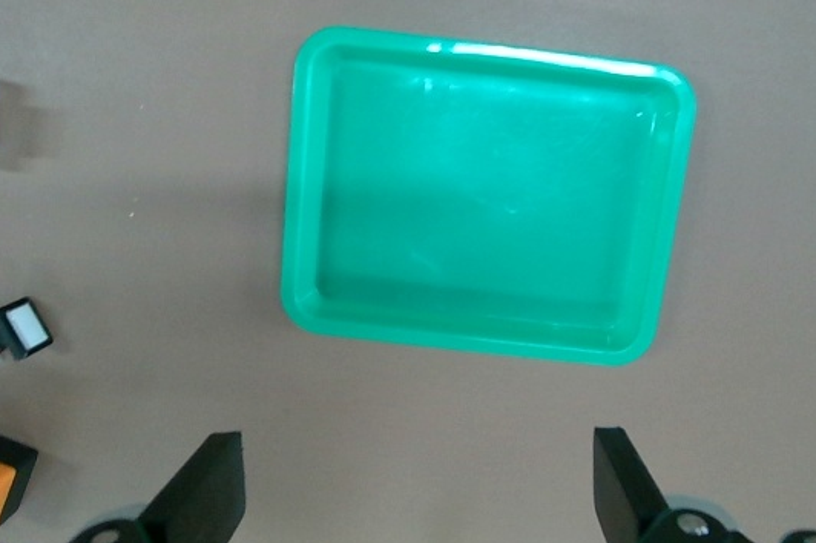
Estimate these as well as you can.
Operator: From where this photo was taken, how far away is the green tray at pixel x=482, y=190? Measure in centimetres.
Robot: Seen from the camera, the green tray at pixel x=482, y=190 lies at a depth of 53.1 centimeters.
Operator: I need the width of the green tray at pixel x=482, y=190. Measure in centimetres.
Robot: The real-world width of the green tray at pixel x=482, y=190 is close to 33.1 centimeters.
